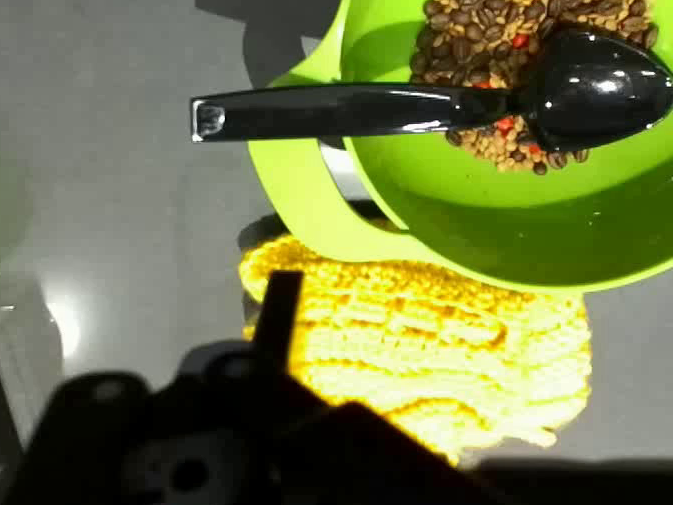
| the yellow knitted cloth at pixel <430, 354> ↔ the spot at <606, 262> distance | 9.6 cm |
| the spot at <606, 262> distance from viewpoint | 34.2 cm |
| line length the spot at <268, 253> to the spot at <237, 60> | 10.0 cm |
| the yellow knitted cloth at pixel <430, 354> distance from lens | 36.8 cm |
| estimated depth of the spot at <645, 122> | 33.4 cm |
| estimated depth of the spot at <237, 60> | 37.0 cm |
